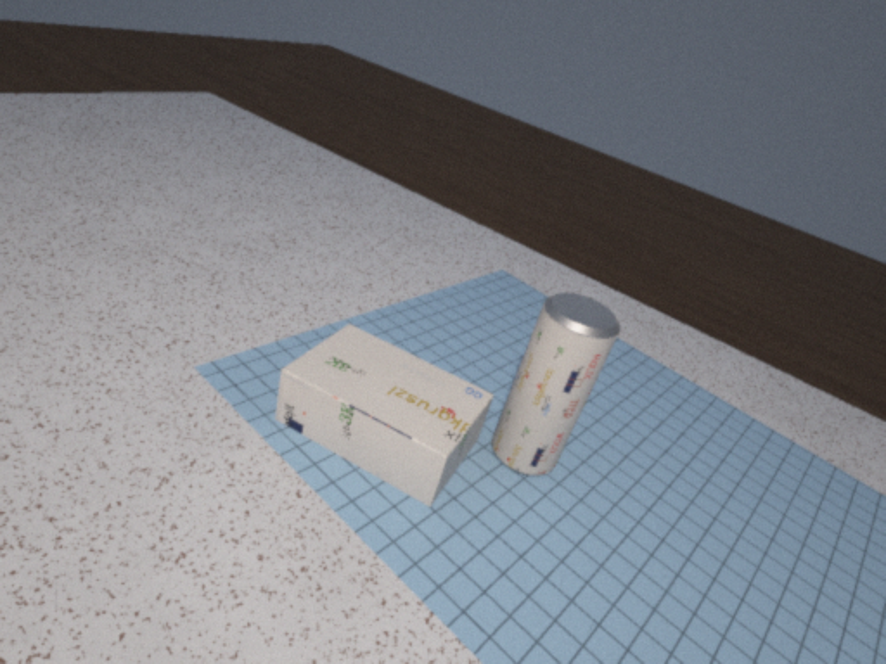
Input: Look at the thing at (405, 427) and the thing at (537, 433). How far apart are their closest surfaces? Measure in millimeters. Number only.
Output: 10
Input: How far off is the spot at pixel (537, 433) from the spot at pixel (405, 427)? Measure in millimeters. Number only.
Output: 97
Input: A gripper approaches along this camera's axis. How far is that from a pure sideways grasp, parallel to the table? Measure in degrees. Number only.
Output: 31
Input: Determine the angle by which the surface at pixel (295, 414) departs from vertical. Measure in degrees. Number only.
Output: 0
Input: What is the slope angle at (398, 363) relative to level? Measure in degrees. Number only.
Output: 0
